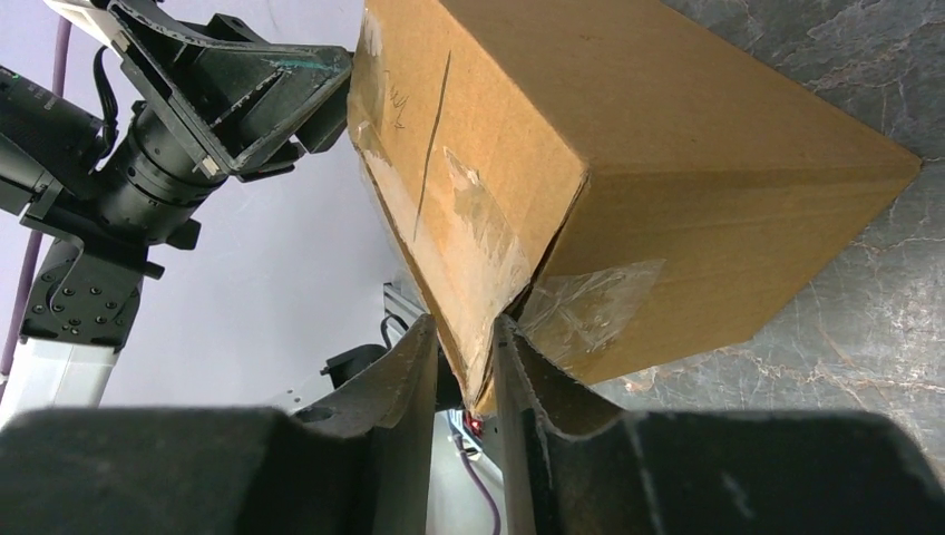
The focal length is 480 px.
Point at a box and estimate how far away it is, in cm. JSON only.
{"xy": [624, 184], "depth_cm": 11.6}
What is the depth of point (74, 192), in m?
0.278
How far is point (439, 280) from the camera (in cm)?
19.4
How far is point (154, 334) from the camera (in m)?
0.685
